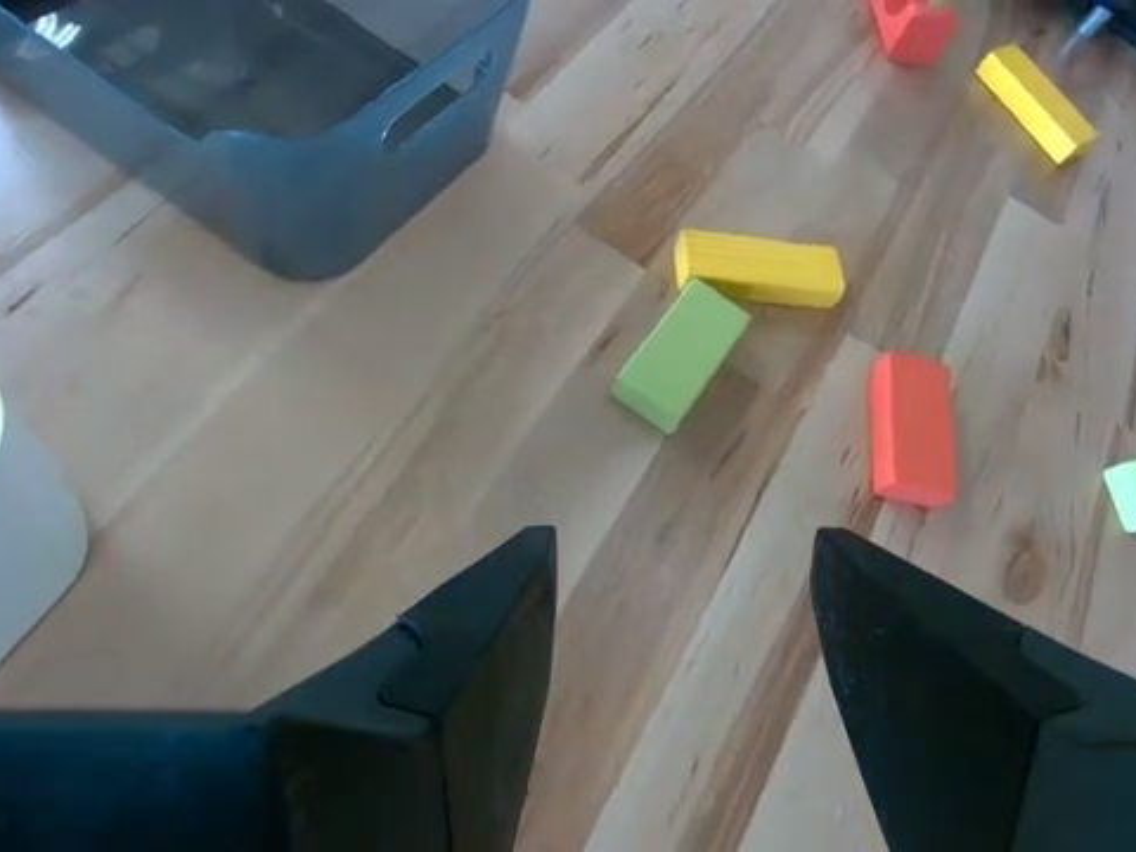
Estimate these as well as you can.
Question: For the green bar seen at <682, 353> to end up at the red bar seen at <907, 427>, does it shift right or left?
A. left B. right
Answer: B

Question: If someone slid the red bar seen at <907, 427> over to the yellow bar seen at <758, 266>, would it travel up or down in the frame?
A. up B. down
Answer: A

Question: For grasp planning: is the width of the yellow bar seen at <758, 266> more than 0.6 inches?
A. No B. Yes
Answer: B

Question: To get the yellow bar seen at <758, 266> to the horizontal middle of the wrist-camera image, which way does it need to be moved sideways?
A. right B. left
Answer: B

